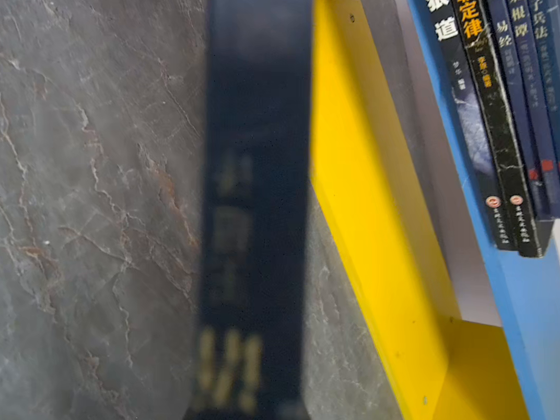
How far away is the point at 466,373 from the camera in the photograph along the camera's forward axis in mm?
526

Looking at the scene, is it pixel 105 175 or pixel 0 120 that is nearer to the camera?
pixel 0 120

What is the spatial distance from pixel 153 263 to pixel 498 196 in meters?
0.23

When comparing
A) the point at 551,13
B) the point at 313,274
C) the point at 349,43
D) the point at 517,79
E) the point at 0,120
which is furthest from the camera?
the point at 349,43

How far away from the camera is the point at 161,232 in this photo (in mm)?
234

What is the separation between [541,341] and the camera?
358mm

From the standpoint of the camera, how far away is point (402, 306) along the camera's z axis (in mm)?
455

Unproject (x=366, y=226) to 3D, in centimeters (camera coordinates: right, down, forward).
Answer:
(9.3, 1.4, 40.7)

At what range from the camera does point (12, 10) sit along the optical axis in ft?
0.55

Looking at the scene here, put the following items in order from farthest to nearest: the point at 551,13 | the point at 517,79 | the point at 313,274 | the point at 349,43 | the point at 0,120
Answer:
1. the point at 349,43
2. the point at 313,274
3. the point at 517,79
4. the point at 551,13
5. the point at 0,120

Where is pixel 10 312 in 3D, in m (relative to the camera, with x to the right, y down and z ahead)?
(-0.136, 0.048, 0.170)

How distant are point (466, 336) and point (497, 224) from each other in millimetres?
360

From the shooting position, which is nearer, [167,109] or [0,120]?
[0,120]

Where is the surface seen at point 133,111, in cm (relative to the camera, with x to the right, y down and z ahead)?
(-9.8, -6.2, 22.0)

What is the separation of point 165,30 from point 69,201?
13.4cm

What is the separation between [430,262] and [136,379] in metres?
0.42

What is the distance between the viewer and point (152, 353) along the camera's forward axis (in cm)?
22.8

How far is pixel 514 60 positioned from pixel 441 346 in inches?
16.19

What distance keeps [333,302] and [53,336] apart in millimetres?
256

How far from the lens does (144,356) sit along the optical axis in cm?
22.4

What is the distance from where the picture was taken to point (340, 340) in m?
0.38

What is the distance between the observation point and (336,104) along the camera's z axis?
0.38 m

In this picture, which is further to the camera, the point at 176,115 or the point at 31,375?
the point at 176,115
